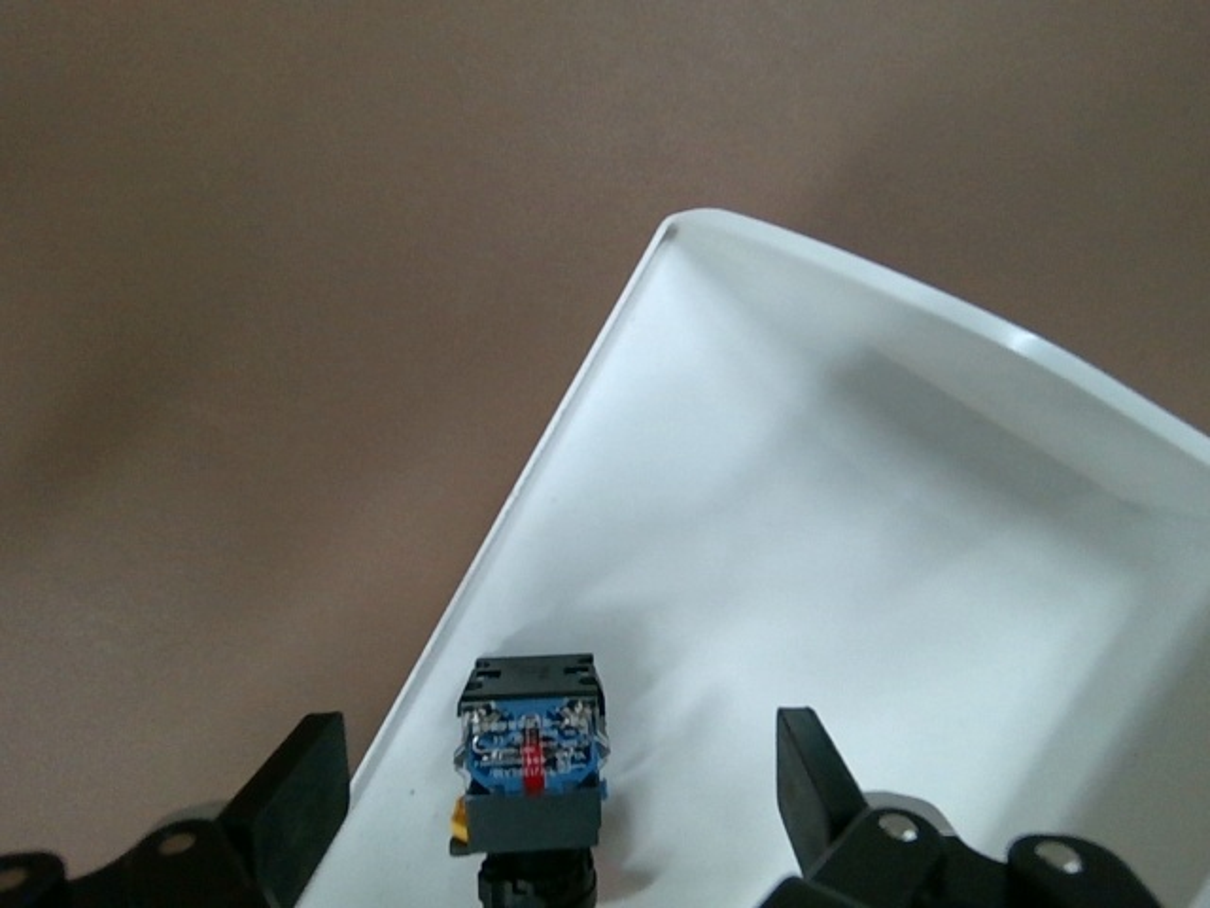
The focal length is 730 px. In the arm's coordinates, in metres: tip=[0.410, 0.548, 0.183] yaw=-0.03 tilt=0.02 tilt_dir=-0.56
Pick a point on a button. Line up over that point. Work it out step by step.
Button: pixel (534, 751)
Where the gripper would land: (563, 689)
Offset right in the image ≈ -0.008 m
Offset up in the image ≈ -0.013 m
Image right, in the arm's axes = (cos(yaw), sin(yaw)) = (cos(-0.03), sin(-0.03)) = (1.000, -0.030)
Image up, in the arm's axes = (-sin(yaw), cos(yaw)) = (0.030, 1.000)
Move = offset right * image right + offset up * image up = -0.008 * (1.000, -0.030) + (-0.013) * (0.030, 1.000) = (-0.008, -0.013) m
Target = tip + move = (0.410, 0.548) + (-0.008, -0.013) = (0.402, 0.535) m
Length of the move = sqrt((-0.008)^2 + (-0.013)^2) = 0.015 m
Lined up before moving (within 0.02 m)? 0.015 < 0.02, so yes
